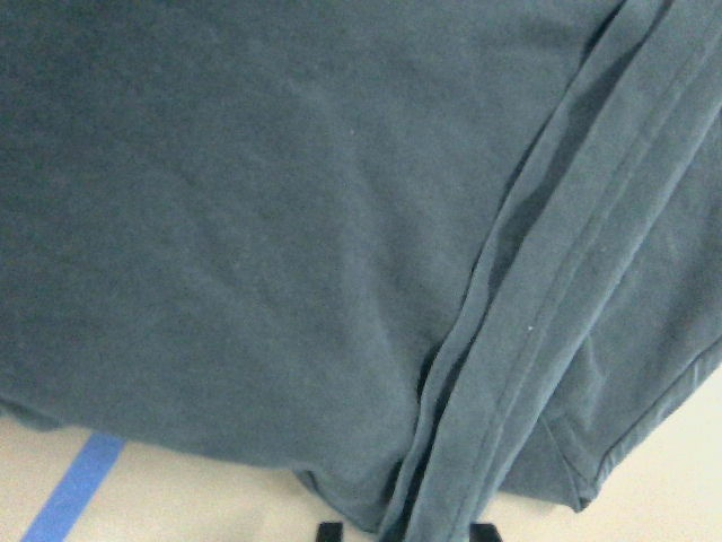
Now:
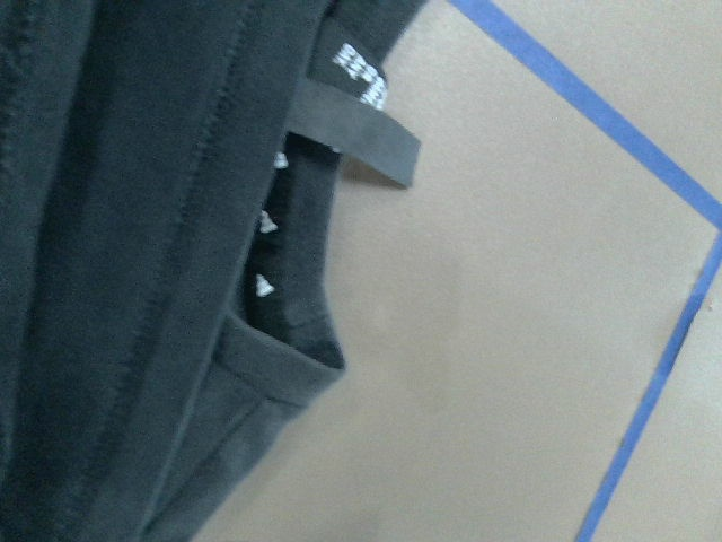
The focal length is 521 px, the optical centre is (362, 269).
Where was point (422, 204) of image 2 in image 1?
out of view
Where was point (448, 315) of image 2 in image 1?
out of view
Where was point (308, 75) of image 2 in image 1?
out of view
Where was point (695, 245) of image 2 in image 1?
out of view
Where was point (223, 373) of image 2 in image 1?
out of view
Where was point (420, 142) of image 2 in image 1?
out of view
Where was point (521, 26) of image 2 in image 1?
out of view
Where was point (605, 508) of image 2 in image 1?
out of view
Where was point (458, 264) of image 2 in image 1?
out of view
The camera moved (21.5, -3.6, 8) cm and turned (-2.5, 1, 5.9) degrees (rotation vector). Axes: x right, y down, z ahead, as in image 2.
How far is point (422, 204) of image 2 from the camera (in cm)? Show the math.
Same point in image 1: out of view, so can't triangulate
Depth by eye ≈ 18.0 cm
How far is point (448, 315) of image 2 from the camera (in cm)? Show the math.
Same point in image 1: out of view, so can't triangulate
Depth by eye ≈ 19.1 cm
